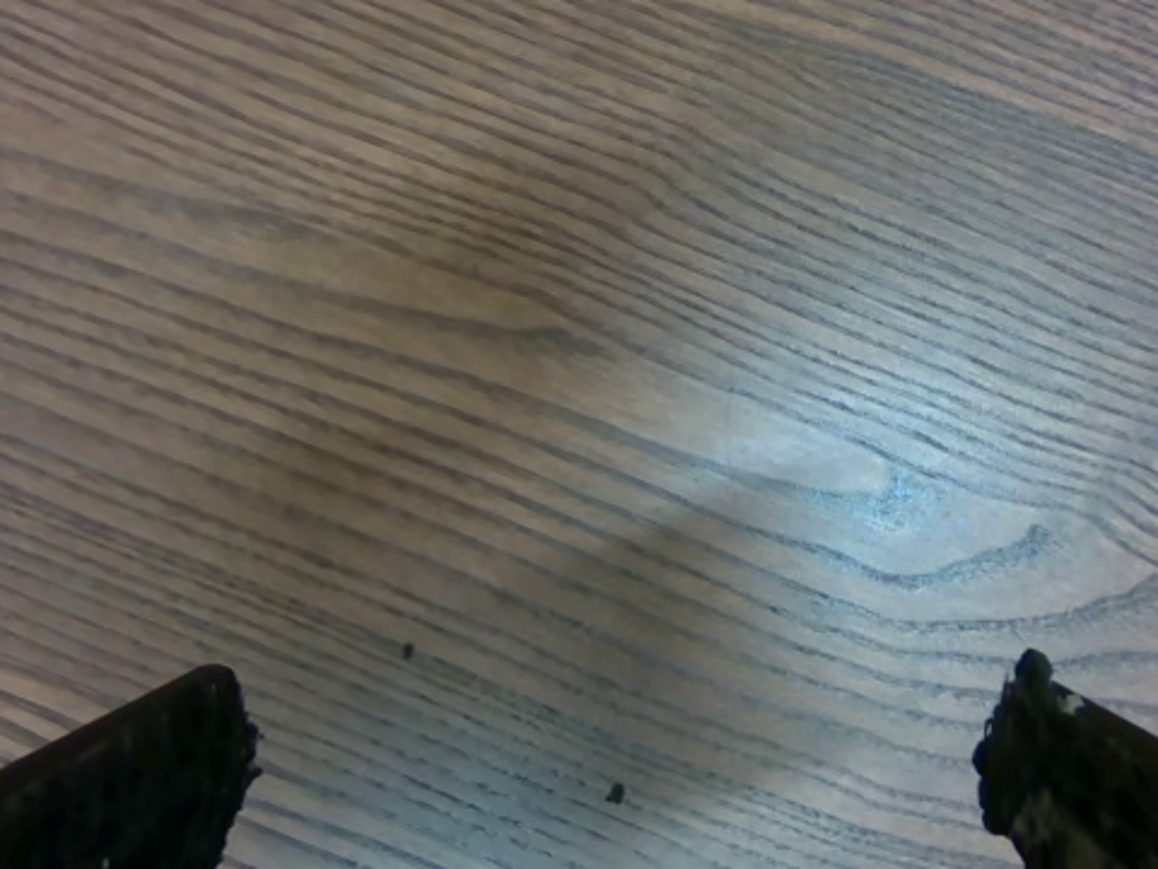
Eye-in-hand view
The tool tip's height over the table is 87mm.
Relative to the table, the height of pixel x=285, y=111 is 0mm.
